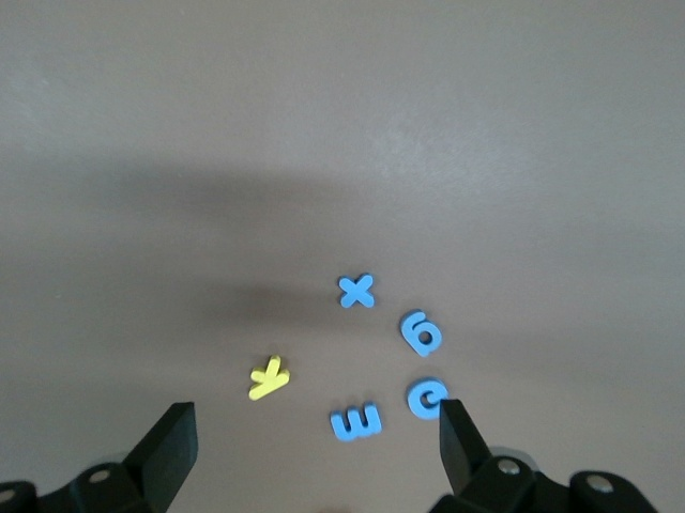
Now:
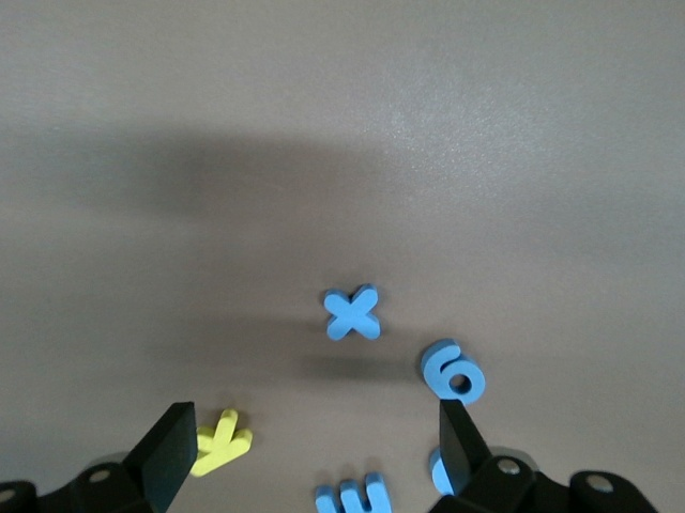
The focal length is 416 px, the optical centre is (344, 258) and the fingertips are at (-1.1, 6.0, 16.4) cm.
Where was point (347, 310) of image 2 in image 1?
[353, 288]
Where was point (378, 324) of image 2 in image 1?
[373, 298]
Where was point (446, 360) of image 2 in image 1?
[416, 322]
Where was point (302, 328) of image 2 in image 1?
[324, 300]
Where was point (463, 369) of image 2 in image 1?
[427, 328]
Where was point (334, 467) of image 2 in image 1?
[343, 397]
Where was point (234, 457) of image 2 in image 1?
[279, 387]
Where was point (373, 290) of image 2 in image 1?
[369, 276]
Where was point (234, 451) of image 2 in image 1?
[279, 382]
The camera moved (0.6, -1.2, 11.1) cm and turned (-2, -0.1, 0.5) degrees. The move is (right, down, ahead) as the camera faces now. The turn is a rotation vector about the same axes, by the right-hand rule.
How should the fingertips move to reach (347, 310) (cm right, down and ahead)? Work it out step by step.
Match in image 1: (353, 288)
Lens distortion: small
Without the rotation = (353, 288) rotated by (2, 0.1, -0.5) degrees = (354, 273)
Shift in y = 273 − 310 = -37 px
Pixels from centre = 273 − 258 = 15 px
Depth = (focal length × move down − pixels from centre × move ahead) ÷ shift = (416 × (-1.2) − 15 × 11.1) ÷ (-37) = (-499.2 − 166.5) ÷ (-37) = -665.7 ÷ (-37) = 18.0 cm
Right of the camera = (x − centre x) × depth ÷ focal length = (347 − 344) × 18.0 ÷ 416 = 0.1 cm
Down from the camera = (y − centre y) × depth ÷ focal length = (310 − 258) × 18.0 ÷ 416 = 2.2 cm
From the fingertips = (right, down, depth) − fingertips = (0.1, 2.2, 18.0) − (-1.1, 6.0, 16.4) = (1.2, -3.8, 1.6) cm
Between the fingers? no
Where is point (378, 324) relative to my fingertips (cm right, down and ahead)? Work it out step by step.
Match in image 1: (373, 298)
Lens distortion: small
Without the rotation = (373, 298) rotated by (2, 0.1, -0.5) degrees = (374, 283)
Shift in y = 283 − 324 = -41 px
Pixels from centre = 283 − 258 = 25 px
Depth = (focal length × move down − pixels from centre × move ahead) ÷ shift = (416 × (-1.2) − 25 × 11.1) ÷ (-41) = (-499.2 − 277.5) ÷ (-41) = -776.7 ÷ (-41) = 18.9 cm
Right of the camera = (x − centre x) × depth ÷ focal length = (378 − 344) × 18.9 ÷ 416 = 1.5 cm
Down from the camera = (y − centre y) × depth ÷ focal length = (324 − 258) × 18.9 ÷ 416 = 3.0 cm
From the fingertips = (right, down, depth) − fingertips = (1.5, 3.0, 18.9) − (-1.1, 6.0, 16.4) = (2.6, -3.0, 2.5) cm
Between the fingers? no
